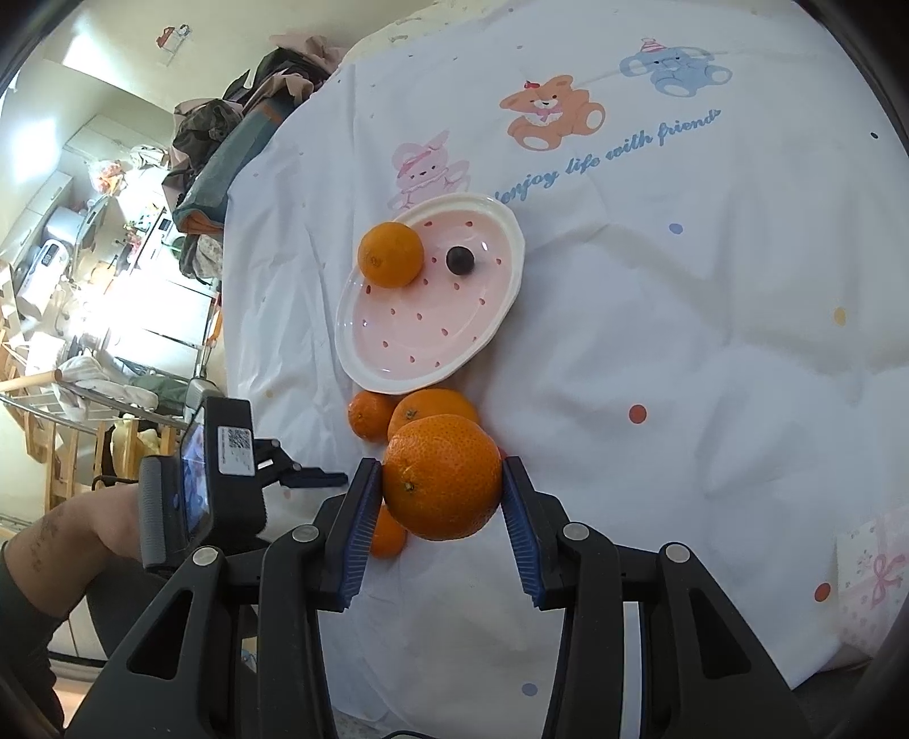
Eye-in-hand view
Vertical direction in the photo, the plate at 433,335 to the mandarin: down.
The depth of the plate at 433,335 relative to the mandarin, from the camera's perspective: farther.
